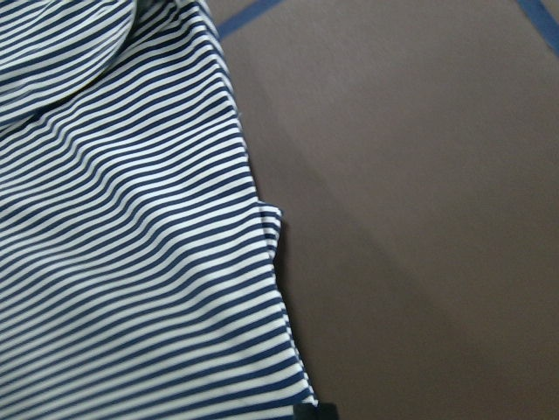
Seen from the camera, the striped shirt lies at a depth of 23.8 cm.
